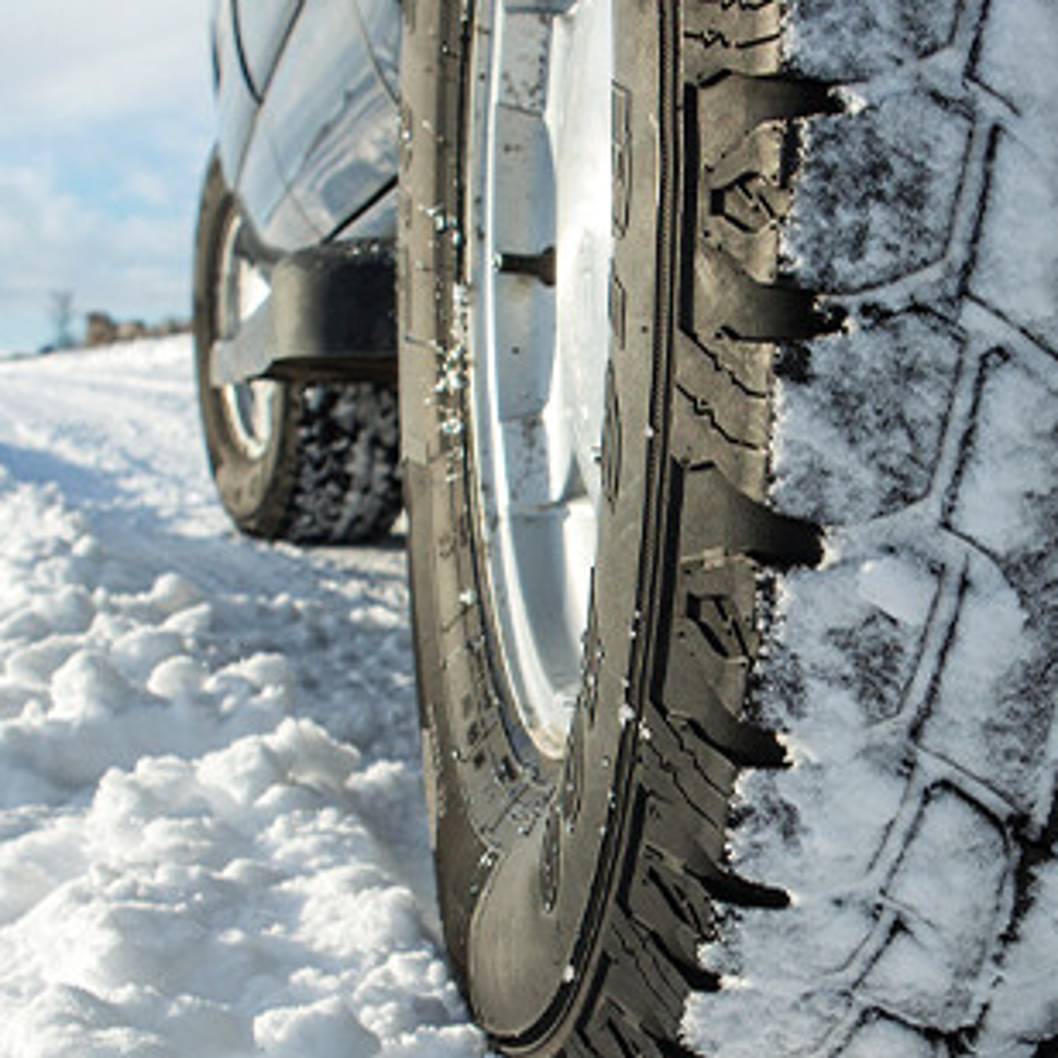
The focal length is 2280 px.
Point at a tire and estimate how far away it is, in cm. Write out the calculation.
Pixel: (283, 420)
Edges: (207, 170), (348, 544)
Apparent size = √((348 - 207)² + (544 - 170)²) = 400 px
True size ≈ 74.0 cm
Distance = focal length × true size / apparent size = 2280 × 74.0 / 400 = 421.8 cm
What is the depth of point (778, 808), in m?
1.469
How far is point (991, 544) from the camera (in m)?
1.440
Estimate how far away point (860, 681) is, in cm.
145.0
